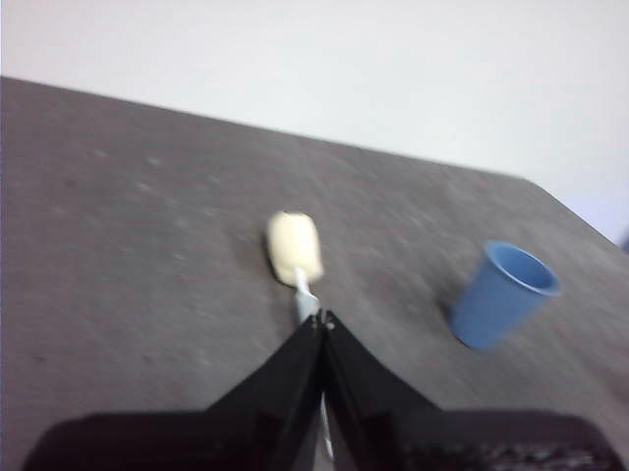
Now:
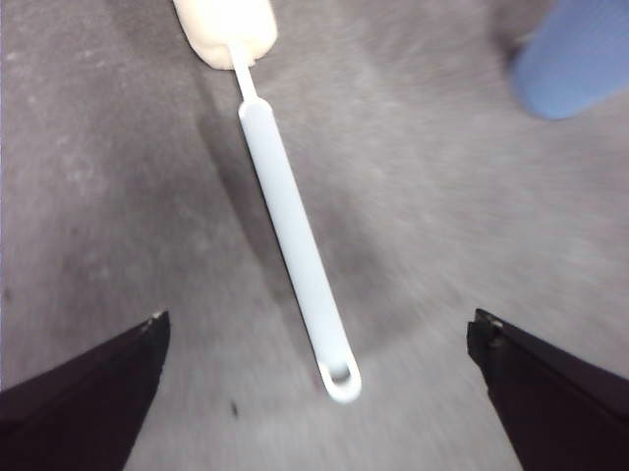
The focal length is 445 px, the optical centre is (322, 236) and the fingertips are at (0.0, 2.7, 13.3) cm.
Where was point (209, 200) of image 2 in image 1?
[269, 341]
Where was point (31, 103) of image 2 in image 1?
[185, 279]
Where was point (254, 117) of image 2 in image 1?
[308, 301]
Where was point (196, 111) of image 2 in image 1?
[269, 300]
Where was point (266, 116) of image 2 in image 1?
[315, 302]
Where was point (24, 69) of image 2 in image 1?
[184, 263]
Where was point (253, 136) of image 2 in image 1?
[304, 311]
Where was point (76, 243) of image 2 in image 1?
[194, 344]
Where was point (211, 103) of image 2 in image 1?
[277, 299]
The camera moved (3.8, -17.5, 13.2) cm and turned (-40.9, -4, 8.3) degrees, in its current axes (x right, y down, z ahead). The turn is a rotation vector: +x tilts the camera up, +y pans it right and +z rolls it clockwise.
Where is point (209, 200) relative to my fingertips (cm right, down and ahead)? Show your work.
Same point in image 1: (269, 341)
Lens distortion: small
Corrected for the turn = (269, 341) rotated by (40.9, 4, -8.3) degrees = (290, 10)
Shift in y = 10 - 200 = -190 px
Pixels from centre = 10 - 236 = -226 px
Depth = (focal length * move down - pixels from centre * move ahead) / shift = (445 * (-17.5) - (-226) * 13.2) / (-190) = (-7787.5 - (-2983.2)) / (-190) = -4804.3 / (-190) = 25.3 cm
Right of the camera = (x - centre x) * depth / focal length = (209 - 322) * 25.3 / 445 = -6.4 cm
Down from the camera = (y - centre y) * depth / focal length = (200 - 236) * 25.3 / 445 = -2.0 cm
Offset = (right, down, depth) - fingertips = (-6.4, -2.0, 25.3) - (0.0, 2.7, 13.3) = (-6.4, -4.7, 12.0) cm
Between the fingers? no
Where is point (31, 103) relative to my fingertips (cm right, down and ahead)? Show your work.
Same point in image 1: (185, 279)
Lens distortion: small
Corrected for the turn = (185, 279) rotated by (40.9, 4, -8.3) degrees = (178, -52)
Shift in y = -52 - 103 = -155 px
Pixels from centre = -52 - 236 = -288 px
Depth = (focal length * move down - pixels from centre * move ahead) / shift = (445 * (-17.5) - (-288) * 13.2) / (-155) = (-7787.5 - (-3801.6)) / (-155) = -3985.9 / (-155) = 25.7 cm
Right of the camera: about -16.6 cm
Down from the camera: about -7.6 cm
Offset = (right, down, depth) - fingertips = (-16.6, -7.6, 25.7) - (0.0, 2.7, 13.3) = (-16.6, -10.3, 12.4) cm
Between the fingers? no
